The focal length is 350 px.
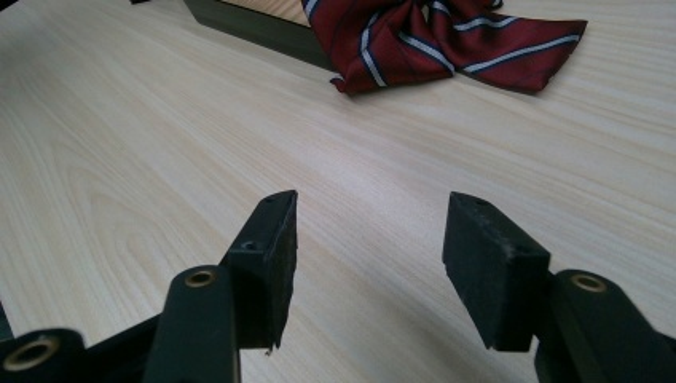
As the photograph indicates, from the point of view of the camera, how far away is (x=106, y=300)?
17.7cm

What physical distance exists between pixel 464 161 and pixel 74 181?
250mm

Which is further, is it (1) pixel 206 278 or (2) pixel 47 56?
(2) pixel 47 56

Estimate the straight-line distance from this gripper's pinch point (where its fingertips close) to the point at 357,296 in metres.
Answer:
0.05

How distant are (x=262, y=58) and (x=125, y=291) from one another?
17.9cm

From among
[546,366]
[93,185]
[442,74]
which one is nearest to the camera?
[546,366]

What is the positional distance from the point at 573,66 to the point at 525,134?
0.06 metres

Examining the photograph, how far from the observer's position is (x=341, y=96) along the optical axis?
0.22m

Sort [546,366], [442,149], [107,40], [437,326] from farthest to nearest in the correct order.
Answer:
[107,40] > [442,149] > [437,326] > [546,366]

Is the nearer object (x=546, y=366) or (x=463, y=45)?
(x=546, y=366)

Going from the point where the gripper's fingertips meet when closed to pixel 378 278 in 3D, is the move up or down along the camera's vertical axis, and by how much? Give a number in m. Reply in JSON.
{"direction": "down", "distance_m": 0.031}

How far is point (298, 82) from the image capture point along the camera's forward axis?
23.3cm

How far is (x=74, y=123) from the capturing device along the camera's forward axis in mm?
273

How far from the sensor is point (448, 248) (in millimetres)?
100

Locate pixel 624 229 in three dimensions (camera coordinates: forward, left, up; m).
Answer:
(0.137, -0.114, -0.015)

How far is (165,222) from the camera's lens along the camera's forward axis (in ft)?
0.64

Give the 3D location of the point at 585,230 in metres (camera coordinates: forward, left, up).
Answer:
(0.140, -0.101, -0.016)

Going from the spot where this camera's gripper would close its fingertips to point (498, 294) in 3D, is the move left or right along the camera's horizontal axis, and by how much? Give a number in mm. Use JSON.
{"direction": "right", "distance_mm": 25}

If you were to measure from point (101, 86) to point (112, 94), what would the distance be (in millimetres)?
22

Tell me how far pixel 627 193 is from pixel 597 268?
3.8 centimetres

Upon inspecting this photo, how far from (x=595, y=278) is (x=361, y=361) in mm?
93

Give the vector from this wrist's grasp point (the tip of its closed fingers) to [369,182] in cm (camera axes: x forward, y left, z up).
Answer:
(6.5, -0.7, 1.1)

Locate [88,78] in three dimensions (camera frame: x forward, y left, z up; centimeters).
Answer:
(30.6, 22.2, 10.0)

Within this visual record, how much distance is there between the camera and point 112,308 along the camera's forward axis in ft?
0.57

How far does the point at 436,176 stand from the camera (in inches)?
6.70

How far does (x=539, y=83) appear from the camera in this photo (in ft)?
0.58
